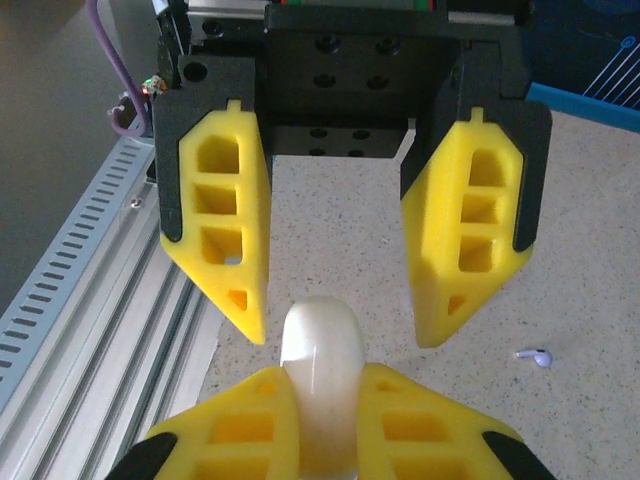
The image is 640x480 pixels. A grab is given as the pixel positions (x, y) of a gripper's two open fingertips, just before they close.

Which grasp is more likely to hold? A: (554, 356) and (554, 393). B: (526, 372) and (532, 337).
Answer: B

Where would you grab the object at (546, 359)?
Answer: [[531, 371], [535, 341]]

